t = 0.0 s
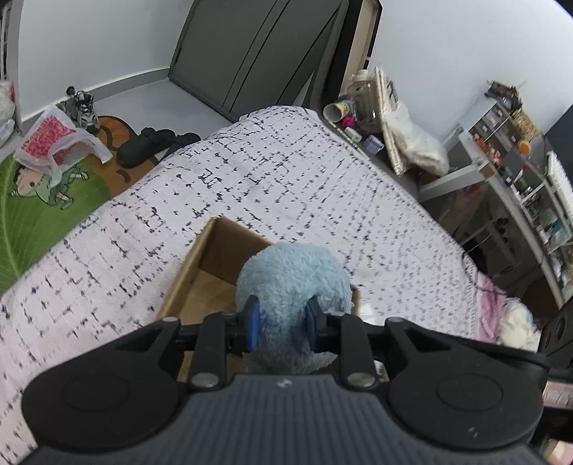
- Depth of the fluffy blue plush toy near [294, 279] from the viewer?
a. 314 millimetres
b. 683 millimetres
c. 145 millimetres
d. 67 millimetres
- c
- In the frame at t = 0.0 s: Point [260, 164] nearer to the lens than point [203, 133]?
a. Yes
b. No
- a
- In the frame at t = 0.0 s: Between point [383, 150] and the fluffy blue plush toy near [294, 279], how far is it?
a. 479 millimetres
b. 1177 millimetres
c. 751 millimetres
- c
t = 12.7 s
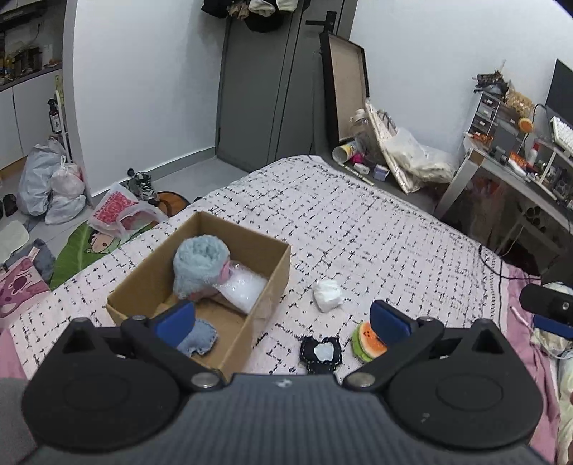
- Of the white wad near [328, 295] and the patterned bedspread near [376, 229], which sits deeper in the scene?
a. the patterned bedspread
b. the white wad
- a
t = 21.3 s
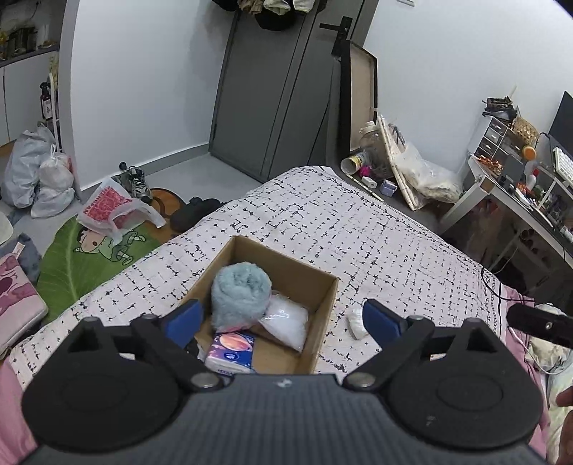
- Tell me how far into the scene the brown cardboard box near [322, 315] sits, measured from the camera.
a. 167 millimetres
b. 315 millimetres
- b
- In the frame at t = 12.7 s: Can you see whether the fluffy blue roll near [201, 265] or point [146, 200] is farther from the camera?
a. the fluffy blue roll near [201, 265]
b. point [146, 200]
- b
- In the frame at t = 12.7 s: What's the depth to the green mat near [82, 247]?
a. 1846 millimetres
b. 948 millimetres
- b
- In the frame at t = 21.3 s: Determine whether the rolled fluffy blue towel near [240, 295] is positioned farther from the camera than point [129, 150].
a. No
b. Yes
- a
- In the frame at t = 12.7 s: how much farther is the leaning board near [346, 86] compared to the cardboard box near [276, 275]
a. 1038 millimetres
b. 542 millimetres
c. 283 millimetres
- b
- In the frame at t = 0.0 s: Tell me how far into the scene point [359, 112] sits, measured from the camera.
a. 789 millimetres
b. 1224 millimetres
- a
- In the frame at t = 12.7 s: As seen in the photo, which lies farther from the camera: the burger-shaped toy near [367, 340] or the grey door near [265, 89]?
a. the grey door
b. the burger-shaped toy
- a
